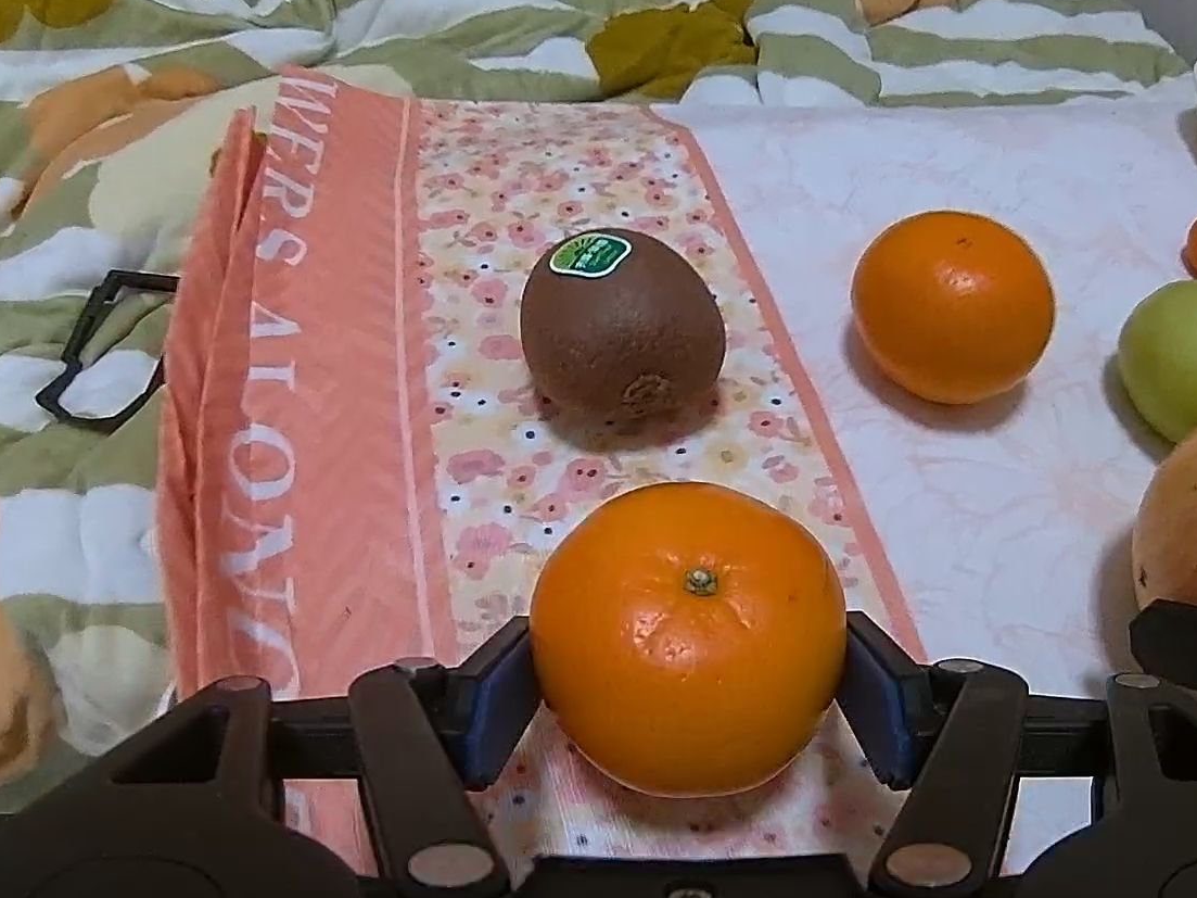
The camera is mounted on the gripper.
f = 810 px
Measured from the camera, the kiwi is 19.8 cm away.
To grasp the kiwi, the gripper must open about 5.2 cm.
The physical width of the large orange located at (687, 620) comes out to 5.2 cm.
